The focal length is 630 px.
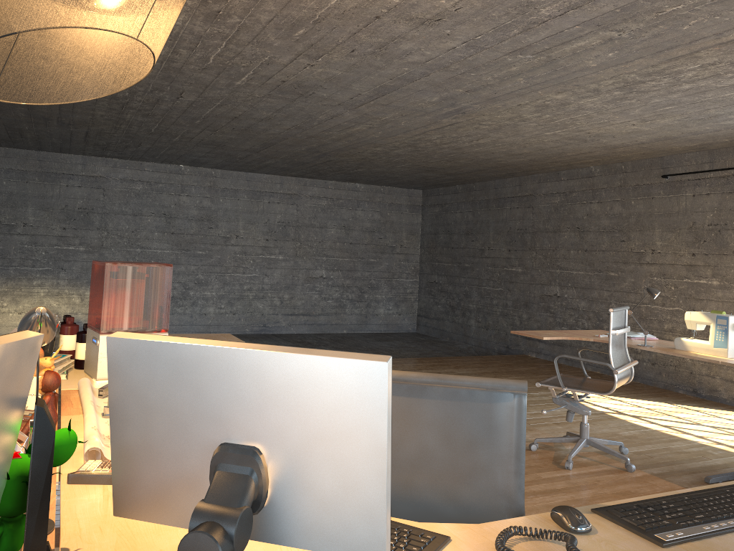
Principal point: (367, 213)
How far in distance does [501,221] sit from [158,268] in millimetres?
6635

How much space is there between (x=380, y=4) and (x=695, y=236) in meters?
4.94

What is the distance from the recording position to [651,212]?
7077mm

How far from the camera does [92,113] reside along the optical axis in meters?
6.16

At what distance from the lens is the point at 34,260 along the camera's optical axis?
888 cm

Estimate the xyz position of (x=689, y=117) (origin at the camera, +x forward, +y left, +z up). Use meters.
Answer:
(5.15, -2.62, 0.79)

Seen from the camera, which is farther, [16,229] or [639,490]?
[16,229]

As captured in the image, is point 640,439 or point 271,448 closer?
point 271,448

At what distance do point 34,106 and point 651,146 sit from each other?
6072 millimetres

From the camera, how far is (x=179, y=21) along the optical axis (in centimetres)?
351

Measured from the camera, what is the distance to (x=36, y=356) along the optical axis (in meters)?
1.01

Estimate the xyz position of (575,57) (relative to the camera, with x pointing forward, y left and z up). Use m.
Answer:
(3.81, -1.26, 0.94)

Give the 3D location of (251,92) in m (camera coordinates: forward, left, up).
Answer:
(5.02, 0.92, 0.96)

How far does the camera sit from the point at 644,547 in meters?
1.22

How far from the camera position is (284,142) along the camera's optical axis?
726 cm

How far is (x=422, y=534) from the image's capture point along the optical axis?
3.98 feet

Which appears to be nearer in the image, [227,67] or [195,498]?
[195,498]

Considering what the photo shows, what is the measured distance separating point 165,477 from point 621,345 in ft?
12.6

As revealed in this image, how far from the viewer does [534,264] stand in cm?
876

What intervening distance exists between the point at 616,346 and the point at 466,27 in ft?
7.50

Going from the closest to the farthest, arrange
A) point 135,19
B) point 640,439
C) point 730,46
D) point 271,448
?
point 271,448, point 135,19, point 730,46, point 640,439

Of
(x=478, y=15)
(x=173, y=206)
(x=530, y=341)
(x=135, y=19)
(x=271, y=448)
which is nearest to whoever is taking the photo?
(x=271, y=448)

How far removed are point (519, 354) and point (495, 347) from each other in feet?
2.16
